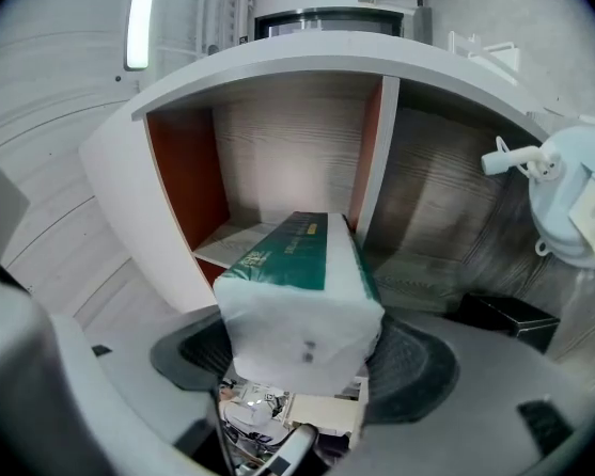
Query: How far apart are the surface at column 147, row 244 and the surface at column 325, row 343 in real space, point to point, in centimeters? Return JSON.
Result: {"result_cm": 108.2}
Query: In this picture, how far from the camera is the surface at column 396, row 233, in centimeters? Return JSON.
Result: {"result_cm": 27.2}
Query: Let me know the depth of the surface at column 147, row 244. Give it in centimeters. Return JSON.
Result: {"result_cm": 72.2}
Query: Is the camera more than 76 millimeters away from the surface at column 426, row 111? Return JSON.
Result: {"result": true}
